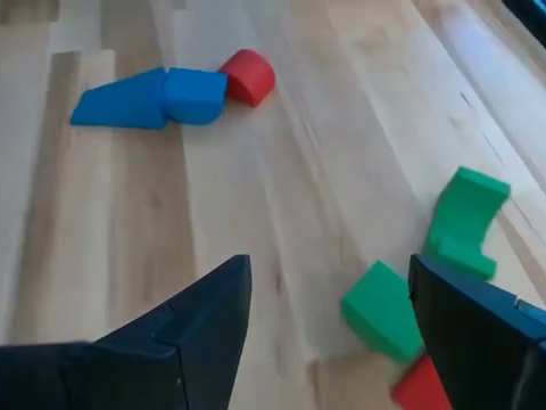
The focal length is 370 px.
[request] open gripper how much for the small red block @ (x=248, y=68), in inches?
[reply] 1.3 inches
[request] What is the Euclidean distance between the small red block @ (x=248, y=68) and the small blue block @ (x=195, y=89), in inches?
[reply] 1.6 inches
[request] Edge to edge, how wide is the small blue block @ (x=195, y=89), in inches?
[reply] 1.4 inches
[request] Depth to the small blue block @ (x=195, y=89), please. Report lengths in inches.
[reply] 9.1 inches
